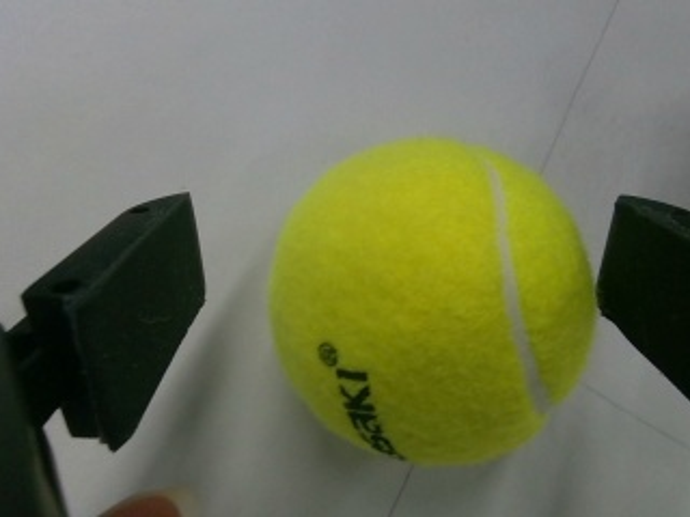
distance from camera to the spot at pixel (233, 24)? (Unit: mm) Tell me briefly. The spot at pixel (233, 24) sits about 167 millimeters away.
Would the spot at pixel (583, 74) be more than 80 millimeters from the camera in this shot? Yes.
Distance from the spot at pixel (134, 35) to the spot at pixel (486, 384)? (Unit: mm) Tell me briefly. Around 156 millimeters.
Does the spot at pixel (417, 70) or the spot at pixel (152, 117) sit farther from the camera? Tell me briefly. The spot at pixel (417, 70) is the more distant one.
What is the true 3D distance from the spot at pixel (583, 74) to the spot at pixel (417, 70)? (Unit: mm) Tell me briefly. Around 76 millimeters.
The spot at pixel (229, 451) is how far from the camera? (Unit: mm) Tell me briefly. I'd estimate 111 millimeters.
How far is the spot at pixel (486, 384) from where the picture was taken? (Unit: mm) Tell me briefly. 70 millimeters.
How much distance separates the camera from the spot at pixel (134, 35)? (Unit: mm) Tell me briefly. That's 157 millimeters.
